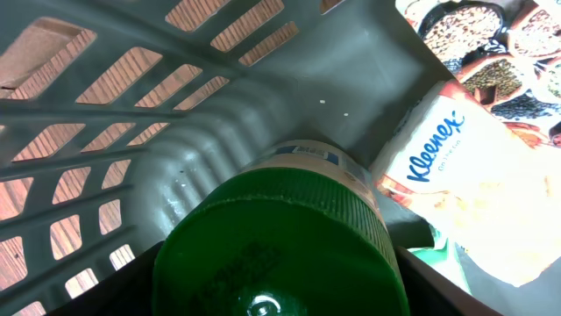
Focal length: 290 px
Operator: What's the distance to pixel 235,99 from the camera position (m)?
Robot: 0.141 m
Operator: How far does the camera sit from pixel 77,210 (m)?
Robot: 0.129 m
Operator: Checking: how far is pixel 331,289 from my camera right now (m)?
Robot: 0.064 m
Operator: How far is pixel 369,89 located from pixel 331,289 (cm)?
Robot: 9.1 cm
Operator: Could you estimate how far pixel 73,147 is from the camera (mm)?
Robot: 102 mm
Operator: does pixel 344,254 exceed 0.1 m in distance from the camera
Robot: no
